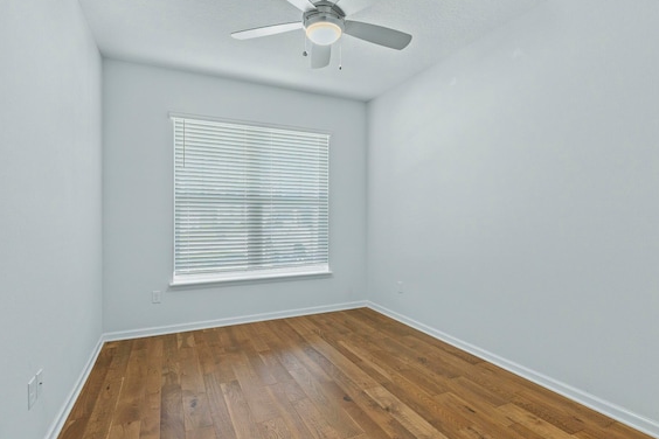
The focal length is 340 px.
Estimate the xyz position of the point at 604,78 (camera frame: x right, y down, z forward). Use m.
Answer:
(1.67, -0.86, 2.08)

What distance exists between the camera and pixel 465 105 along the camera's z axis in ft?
9.98

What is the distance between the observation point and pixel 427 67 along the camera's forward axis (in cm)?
343

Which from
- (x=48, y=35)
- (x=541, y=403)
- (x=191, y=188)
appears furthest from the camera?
(x=191, y=188)

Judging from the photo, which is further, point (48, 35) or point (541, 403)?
point (541, 403)

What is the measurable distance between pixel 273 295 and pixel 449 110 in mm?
2708

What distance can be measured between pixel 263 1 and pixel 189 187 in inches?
76.8

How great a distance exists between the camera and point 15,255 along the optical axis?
139cm

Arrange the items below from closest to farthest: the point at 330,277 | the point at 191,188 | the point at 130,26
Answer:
the point at 130,26 → the point at 191,188 → the point at 330,277

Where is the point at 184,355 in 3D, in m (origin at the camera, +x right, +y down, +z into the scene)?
(-1.25, 1.17, 2.87)

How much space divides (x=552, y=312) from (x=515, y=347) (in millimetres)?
424

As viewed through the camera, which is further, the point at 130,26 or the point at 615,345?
the point at 130,26

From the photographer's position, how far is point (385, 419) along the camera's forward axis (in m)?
1.97

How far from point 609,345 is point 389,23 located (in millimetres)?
2655

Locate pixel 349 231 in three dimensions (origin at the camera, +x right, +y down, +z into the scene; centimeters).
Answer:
(26, 16, 440)

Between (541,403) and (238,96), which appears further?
(238,96)

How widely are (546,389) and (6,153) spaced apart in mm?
3291

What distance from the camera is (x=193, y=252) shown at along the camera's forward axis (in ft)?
11.7

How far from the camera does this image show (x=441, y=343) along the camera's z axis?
318 cm

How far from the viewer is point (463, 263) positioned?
306 centimetres

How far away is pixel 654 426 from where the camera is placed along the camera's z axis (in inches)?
72.8

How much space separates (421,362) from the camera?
2.76m

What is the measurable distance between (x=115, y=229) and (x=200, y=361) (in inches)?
60.2
